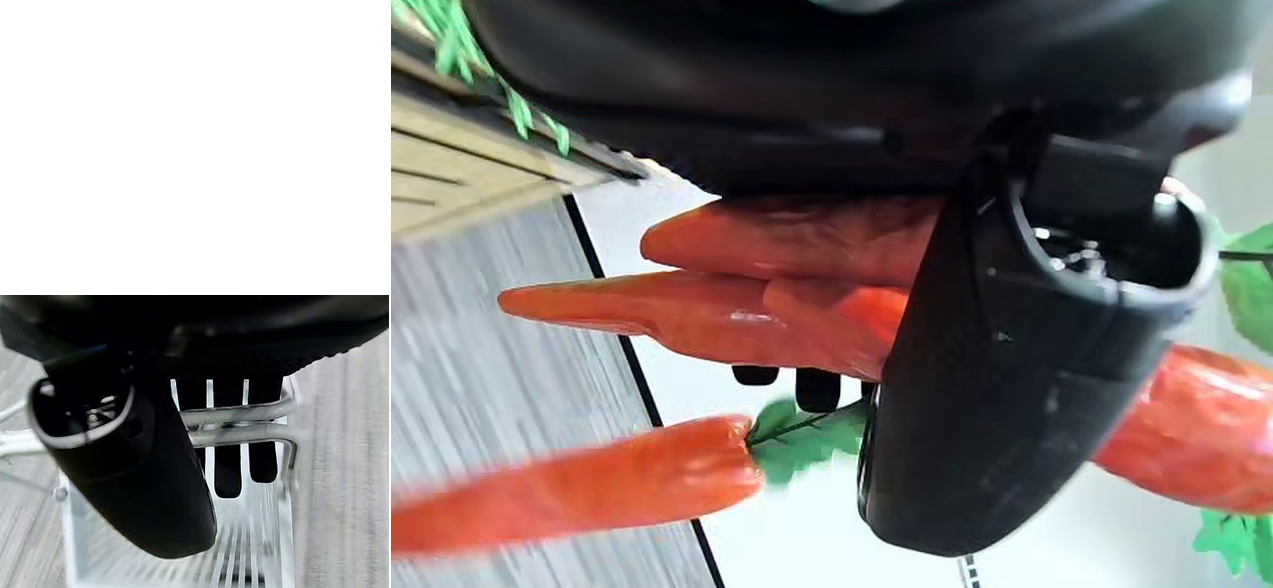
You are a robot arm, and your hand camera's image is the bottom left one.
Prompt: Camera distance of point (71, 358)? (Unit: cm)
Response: 5.3

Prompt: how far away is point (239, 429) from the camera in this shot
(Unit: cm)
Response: 10.1

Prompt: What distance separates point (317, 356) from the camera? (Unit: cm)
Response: 5.9

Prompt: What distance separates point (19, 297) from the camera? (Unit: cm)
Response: 4.8

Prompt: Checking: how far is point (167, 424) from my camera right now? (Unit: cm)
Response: 6.1

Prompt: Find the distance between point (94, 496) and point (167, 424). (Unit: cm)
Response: 2.7

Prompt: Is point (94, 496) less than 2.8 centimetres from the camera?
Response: No.

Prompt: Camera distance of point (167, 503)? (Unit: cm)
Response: 6.9

